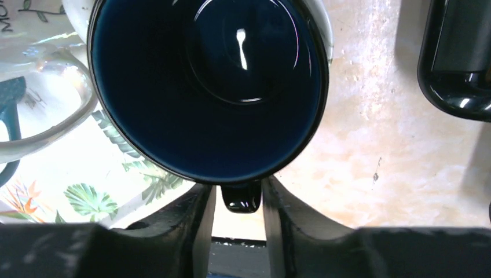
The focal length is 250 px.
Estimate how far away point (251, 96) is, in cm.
16.5
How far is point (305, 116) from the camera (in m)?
0.10
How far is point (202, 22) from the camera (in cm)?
15.0
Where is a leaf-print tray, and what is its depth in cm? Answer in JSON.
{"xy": [87, 180], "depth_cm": 26.5}
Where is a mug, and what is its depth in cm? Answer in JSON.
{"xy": [215, 105], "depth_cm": 16.0}
